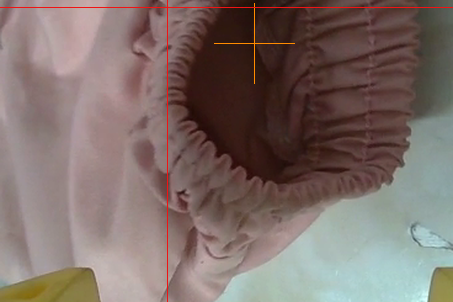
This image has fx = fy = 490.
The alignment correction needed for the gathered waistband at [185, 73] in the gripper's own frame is 1.7 centimetres to the left and 3.4 centimetres up.
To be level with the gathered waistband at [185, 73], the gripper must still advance 2.8 centimetres.
